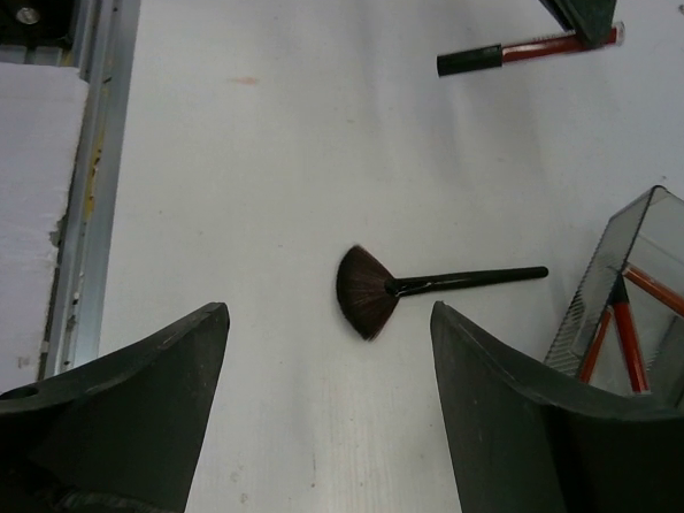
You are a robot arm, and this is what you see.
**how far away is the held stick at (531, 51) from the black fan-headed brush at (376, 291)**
about 198 mm

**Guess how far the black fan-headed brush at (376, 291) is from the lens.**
about 363 mm

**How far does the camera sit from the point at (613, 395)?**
about 78 mm

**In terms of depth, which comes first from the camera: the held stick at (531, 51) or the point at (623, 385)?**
the held stick at (531, 51)

